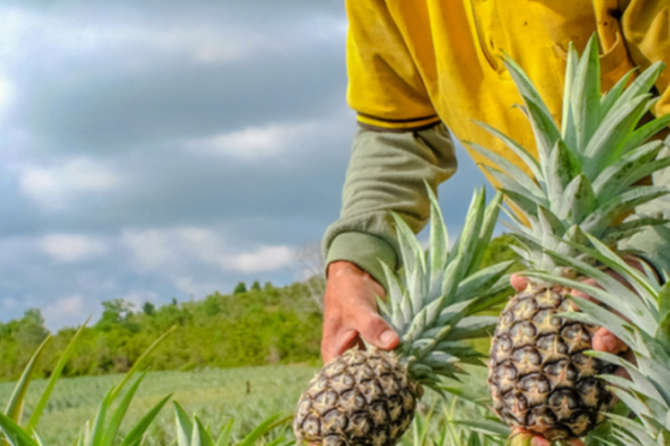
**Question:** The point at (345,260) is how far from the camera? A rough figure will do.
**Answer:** 129 centimetres

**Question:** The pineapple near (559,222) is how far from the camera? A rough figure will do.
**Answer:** 89 centimetres

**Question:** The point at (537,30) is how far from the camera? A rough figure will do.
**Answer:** 123 centimetres

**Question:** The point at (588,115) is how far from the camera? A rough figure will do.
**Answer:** 92 centimetres

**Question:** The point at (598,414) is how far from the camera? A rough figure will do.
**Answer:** 84 centimetres

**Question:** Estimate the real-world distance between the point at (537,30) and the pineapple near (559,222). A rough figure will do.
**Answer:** 47 centimetres

